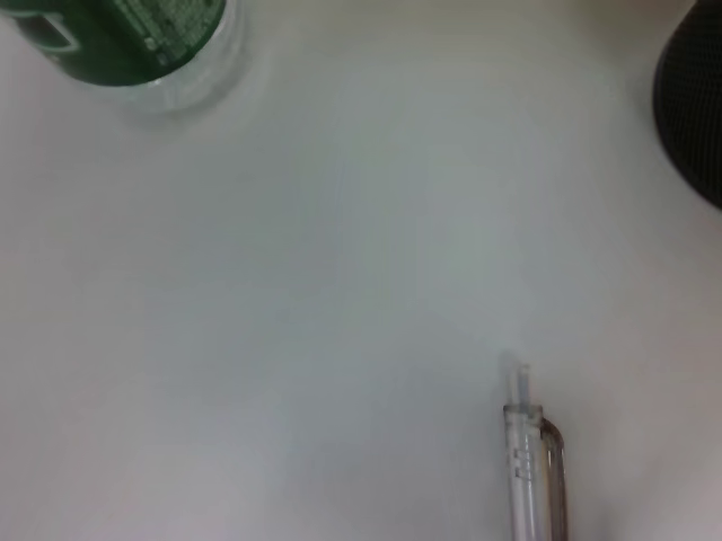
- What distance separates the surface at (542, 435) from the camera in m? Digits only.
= 0.186
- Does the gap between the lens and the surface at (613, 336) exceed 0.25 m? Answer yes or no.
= No.
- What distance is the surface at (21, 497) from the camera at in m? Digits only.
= 0.200
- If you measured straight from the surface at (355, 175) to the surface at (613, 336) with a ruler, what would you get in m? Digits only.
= 0.089
